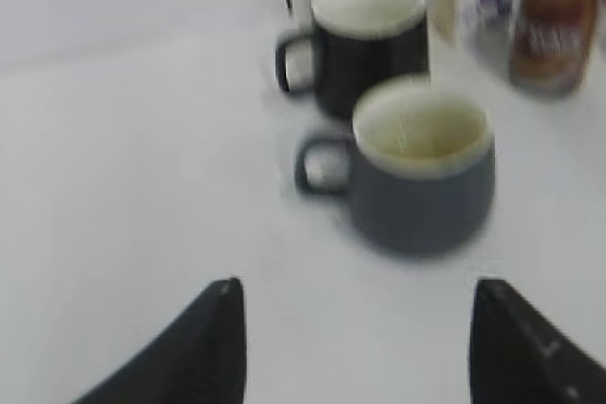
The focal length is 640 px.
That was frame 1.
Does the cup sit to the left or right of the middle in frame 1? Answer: Right
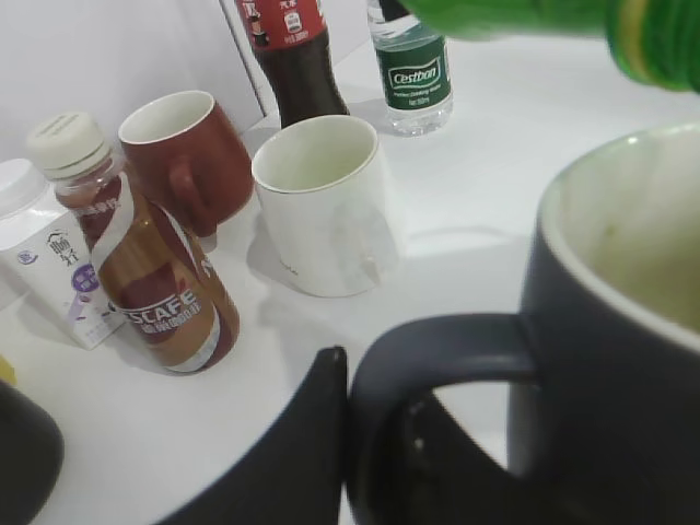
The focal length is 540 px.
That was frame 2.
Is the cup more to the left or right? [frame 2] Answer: Left
